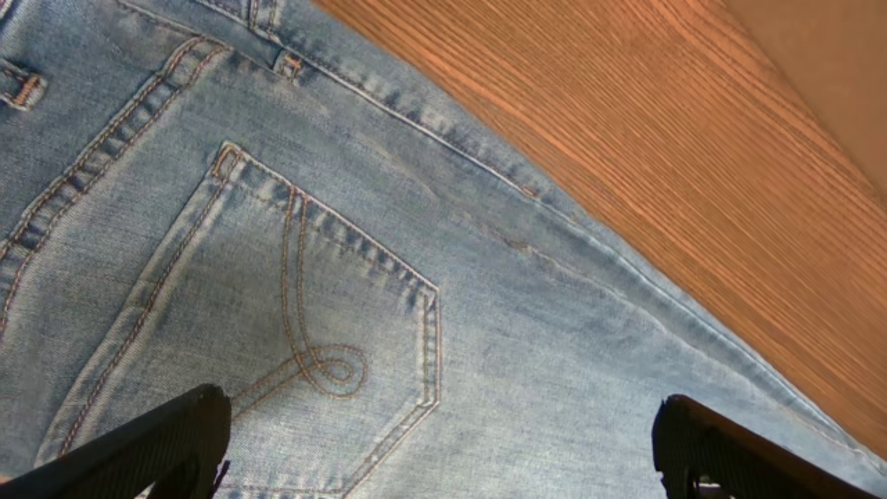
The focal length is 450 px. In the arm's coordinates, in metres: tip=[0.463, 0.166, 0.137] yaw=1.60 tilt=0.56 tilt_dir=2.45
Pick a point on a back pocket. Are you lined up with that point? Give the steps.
Back pocket: pixel (277, 305)
Spot straight below the gripper: (335, 303)
Error right in the picture ≈ -0.027 m
Error up in the picture ≈ 0.000 m
Picture right, in the arm's axes = (cos(yaw), sin(yaw)) = (cos(1.60), sin(1.60)) = (-0.029, 1.000)
Picture up, in the arm's axes = (-sin(yaw), cos(yaw)) = (-1.000, -0.029)
Move = error right * picture right + error up * picture up = -0.027 * (-0.029, 1.000) + 0.000 * (-1.000, -0.029) = (0.001, -0.027) m
New position = tip + move = (0.463, 0.166) + (0.001, -0.027) = (0.464, 0.139) m
Length of the move = sqrt(0.001^2 + (-0.027)^2) = 0.027 m
Lined up (within 0.02 m)? 0.027 >= 0.02, so no
